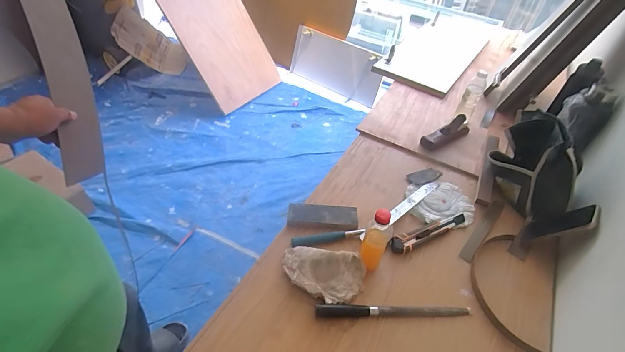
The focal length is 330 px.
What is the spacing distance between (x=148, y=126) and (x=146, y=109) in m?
0.171

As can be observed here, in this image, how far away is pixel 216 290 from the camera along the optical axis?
52.41 inches

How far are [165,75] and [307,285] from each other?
92.57 inches

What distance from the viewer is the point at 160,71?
254.2 centimetres

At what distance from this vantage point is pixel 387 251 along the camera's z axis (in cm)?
77.1

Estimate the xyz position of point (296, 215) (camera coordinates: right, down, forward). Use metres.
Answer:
(-0.041, 0.098, 0.826)

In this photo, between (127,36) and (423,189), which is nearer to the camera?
(423,189)

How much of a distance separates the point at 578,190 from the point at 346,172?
0.583 metres

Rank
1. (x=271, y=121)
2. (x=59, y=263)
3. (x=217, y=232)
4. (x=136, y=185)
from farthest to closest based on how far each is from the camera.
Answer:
(x=271, y=121)
(x=136, y=185)
(x=217, y=232)
(x=59, y=263)

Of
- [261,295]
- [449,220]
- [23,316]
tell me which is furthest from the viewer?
[449,220]

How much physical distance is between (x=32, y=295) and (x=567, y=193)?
3.240 ft

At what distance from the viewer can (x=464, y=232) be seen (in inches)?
32.90

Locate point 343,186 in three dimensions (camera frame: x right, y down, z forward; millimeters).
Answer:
(88, 28, 925)

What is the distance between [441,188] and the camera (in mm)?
930

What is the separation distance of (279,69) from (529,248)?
2241 millimetres

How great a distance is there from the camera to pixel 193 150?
1934 millimetres

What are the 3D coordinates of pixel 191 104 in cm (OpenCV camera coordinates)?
(-82.1, -48.8, 224.9)

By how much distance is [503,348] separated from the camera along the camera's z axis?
64.7cm

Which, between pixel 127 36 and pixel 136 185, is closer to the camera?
pixel 136 185

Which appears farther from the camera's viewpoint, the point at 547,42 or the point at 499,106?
the point at 499,106

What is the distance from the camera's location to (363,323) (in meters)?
0.659

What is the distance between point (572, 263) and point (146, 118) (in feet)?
7.220

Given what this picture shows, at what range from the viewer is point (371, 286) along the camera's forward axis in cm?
71.0
